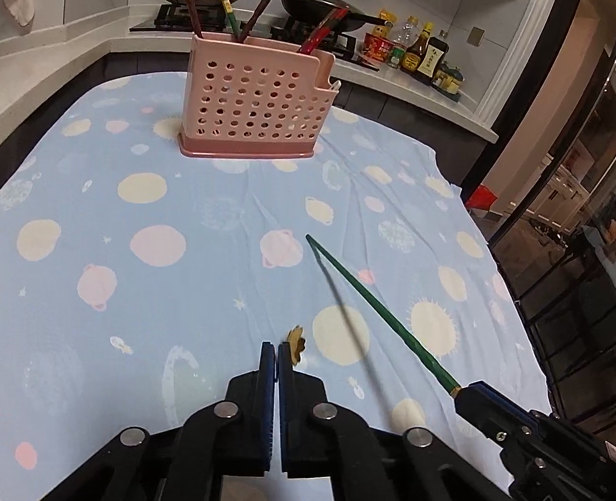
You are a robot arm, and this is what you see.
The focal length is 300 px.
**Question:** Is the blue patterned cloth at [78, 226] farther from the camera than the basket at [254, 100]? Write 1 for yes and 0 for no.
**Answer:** 0

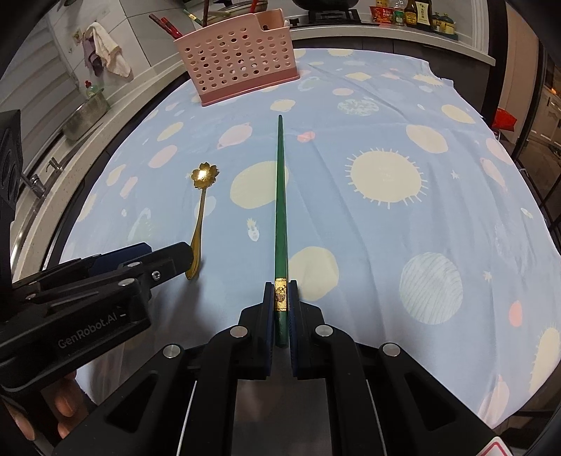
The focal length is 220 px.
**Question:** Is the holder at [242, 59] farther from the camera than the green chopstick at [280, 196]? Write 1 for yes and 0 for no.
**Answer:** 1

